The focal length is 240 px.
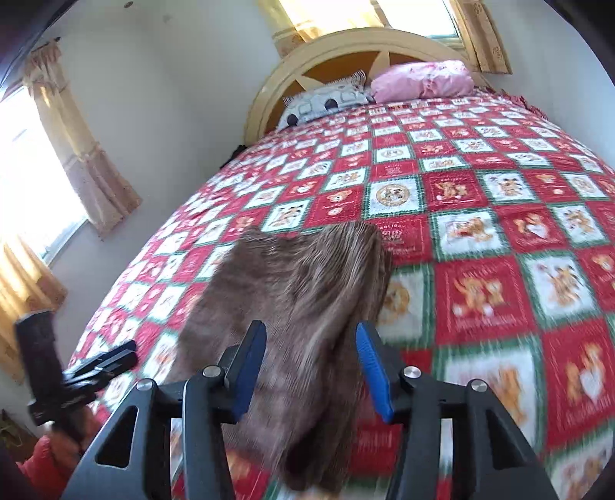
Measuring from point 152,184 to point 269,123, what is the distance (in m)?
1.02

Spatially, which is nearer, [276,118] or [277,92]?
[277,92]

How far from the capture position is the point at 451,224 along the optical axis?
242 millimetres

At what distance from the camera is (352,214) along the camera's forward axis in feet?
1.09

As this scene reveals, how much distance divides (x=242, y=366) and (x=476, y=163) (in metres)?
0.45

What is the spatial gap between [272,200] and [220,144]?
1838 millimetres

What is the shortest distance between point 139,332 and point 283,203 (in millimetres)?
379

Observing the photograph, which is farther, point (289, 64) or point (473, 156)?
point (289, 64)

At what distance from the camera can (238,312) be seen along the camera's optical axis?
22.6cm

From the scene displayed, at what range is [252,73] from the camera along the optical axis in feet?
4.36

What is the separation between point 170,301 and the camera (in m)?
0.38

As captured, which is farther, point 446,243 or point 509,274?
point 446,243

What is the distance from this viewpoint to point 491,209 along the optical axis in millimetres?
231

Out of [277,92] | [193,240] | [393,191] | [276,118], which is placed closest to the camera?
[393,191]

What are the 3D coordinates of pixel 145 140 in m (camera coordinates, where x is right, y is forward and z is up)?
(-1.302, 1.339, 0.981)

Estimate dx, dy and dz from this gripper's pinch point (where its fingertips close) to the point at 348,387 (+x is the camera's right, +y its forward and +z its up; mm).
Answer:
(24, 10, -44)

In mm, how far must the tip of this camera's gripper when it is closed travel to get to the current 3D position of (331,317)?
45

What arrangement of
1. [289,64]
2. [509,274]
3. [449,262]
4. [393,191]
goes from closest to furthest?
[509,274] < [449,262] < [393,191] < [289,64]

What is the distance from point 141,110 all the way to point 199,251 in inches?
73.58

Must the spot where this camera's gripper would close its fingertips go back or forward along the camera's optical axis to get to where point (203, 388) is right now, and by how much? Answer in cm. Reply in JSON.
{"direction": "back", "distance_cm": 6.6}

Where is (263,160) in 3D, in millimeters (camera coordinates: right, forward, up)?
(-182, 850, 408)

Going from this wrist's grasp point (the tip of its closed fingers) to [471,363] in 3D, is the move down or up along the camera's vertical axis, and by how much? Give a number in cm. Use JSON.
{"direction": "down", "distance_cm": 3.4}

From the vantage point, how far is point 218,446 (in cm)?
4.4

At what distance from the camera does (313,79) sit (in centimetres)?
124.2

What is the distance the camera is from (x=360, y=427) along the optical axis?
129mm

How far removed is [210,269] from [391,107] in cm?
97.5

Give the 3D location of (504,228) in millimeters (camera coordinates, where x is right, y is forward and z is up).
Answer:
(225, 203, 42)
